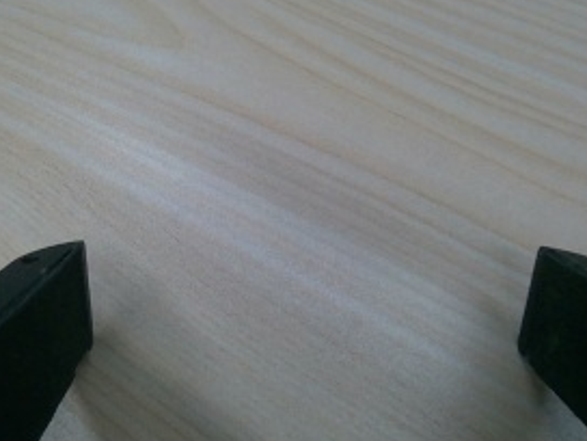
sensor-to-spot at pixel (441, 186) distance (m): 0.12
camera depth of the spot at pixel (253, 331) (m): 0.10
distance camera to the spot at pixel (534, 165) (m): 0.12
